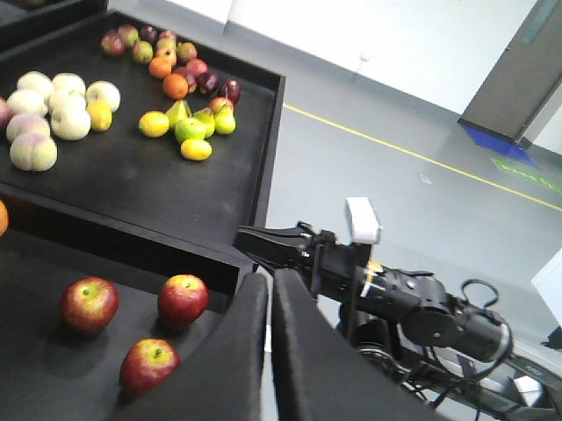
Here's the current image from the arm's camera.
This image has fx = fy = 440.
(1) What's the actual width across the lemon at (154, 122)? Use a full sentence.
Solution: The estimated width of the lemon at (154, 122) is 0.072 meters.
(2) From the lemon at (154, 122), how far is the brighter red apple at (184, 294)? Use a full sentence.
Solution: The actual distance between the lemon at (154, 122) and the brighter red apple at (184, 294) is close to 0.562 meters.
